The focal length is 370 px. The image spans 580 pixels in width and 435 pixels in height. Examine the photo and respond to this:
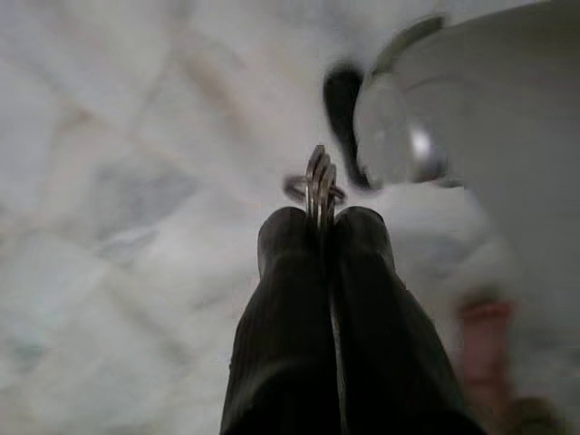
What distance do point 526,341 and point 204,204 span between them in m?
0.800

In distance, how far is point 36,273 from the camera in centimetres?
79.5

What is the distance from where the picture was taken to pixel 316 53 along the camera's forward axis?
1.747ft

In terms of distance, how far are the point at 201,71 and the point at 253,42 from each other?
0.297ft

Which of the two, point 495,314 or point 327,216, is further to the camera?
point 495,314

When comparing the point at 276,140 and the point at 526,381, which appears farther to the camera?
the point at 526,381

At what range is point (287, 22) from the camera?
51.7 centimetres

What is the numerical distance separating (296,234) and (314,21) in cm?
51.9

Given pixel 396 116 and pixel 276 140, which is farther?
pixel 276 140

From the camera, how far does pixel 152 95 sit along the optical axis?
1.854 ft

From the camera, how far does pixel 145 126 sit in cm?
58.4

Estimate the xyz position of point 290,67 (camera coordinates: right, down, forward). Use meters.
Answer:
(-0.008, -0.231, 0.541)

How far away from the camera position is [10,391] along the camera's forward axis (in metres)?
0.886

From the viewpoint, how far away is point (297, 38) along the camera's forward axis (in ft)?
1.721

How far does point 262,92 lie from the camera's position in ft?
1.826

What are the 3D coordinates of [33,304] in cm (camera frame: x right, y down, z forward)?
(-59.8, 18.8, 81.5)

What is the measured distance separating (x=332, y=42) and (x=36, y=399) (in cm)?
105.4
